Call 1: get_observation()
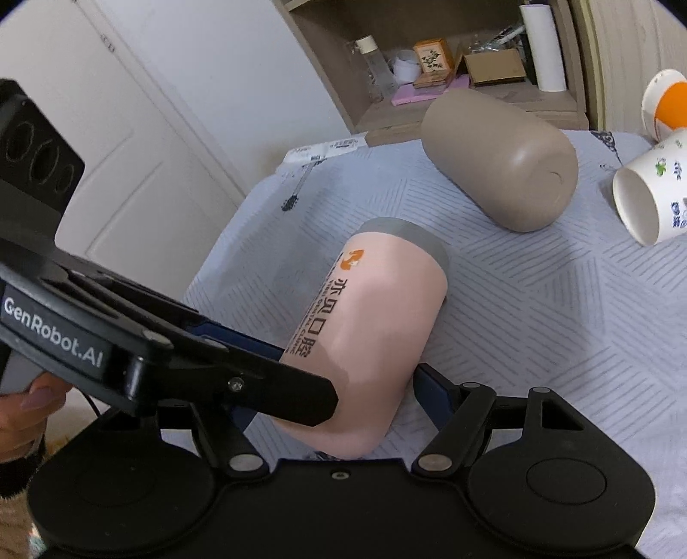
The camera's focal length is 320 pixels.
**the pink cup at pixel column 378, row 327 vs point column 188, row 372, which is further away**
pink cup at pixel column 378, row 327

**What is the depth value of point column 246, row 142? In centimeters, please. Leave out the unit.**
118.3

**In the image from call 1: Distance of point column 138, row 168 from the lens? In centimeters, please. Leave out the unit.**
96.9

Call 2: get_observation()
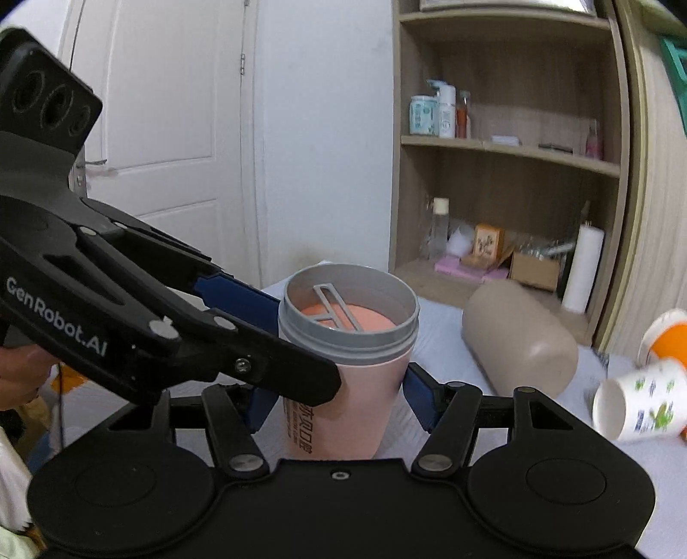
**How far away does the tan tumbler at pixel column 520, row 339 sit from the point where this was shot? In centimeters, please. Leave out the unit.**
20.7

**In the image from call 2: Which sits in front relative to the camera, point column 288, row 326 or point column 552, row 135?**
point column 288, row 326

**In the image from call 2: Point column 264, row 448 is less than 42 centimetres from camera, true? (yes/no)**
yes

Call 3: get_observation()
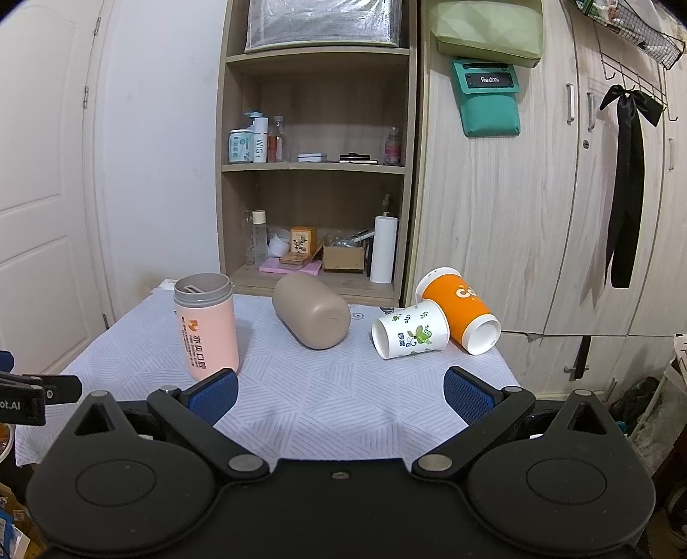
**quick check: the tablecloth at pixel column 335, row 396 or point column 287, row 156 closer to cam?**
tablecloth at pixel column 335, row 396

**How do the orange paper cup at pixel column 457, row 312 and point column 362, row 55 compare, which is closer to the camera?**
orange paper cup at pixel column 457, row 312

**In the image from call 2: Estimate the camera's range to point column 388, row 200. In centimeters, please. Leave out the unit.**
107.1

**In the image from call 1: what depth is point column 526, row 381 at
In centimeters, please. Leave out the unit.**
13.8

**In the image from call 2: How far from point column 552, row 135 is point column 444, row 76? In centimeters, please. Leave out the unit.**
34.2

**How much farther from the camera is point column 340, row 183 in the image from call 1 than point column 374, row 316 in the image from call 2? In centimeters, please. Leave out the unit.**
17.3

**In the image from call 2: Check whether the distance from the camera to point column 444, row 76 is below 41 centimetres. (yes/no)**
no

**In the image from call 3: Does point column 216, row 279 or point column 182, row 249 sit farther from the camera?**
point column 182, row 249

